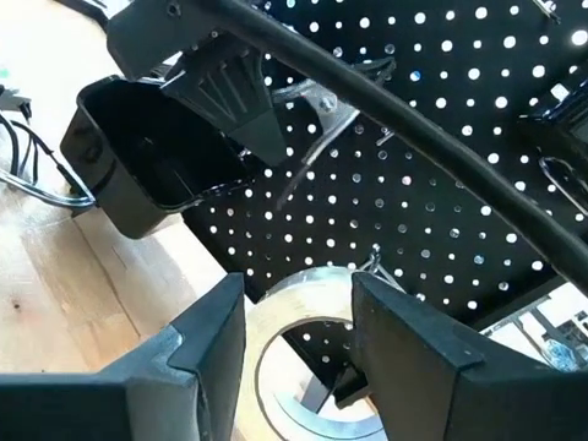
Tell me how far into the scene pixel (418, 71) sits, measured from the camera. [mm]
279 millimeters
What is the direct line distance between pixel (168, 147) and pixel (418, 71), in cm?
19.8 centimeters
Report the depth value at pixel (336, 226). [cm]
32.1 centimeters
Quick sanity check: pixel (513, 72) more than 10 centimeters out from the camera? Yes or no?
yes
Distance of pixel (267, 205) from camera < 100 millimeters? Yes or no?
no
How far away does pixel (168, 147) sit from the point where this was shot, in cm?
32.1 centimeters
